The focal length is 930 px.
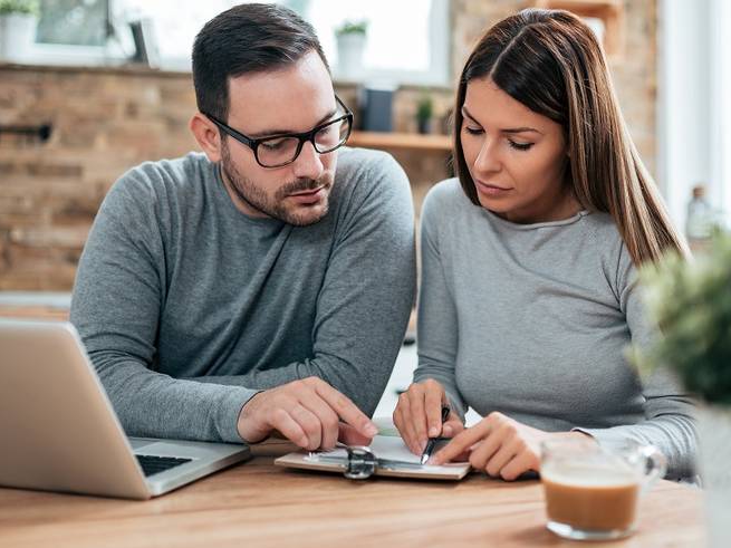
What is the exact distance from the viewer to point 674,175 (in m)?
3.58

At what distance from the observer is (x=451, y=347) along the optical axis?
1494 mm

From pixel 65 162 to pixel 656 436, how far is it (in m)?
2.69

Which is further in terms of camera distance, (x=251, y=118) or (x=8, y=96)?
(x=8, y=96)

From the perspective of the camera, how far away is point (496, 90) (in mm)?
1342

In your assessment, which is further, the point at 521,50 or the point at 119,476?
the point at 521,50

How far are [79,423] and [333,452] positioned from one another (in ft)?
1.07

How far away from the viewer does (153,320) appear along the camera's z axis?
1.45 metres

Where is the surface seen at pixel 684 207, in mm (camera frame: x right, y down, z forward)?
(1234, -259, 3576)

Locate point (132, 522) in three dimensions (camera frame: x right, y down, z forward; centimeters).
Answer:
(-20, 22, 82)

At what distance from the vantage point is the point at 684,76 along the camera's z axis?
362cm

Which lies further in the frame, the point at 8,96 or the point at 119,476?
the point at 8,96

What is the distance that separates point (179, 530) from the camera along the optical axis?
797mm

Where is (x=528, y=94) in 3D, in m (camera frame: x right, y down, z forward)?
(0.23, -0.26, 1.32)

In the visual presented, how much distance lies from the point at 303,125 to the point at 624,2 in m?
2.66

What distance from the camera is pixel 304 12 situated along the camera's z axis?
3.66 m

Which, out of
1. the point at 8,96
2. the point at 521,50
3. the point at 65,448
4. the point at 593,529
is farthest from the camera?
the point at 8,96

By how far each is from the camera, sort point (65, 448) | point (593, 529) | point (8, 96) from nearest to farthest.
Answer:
point (593, 529), point (65, 448), point (8, 96)

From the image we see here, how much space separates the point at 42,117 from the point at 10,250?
482 millimetres

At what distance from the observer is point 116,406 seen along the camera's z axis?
4.10ft

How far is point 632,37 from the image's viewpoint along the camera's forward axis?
3688mm

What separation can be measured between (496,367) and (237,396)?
0.42m

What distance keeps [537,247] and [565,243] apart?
0.15 feet
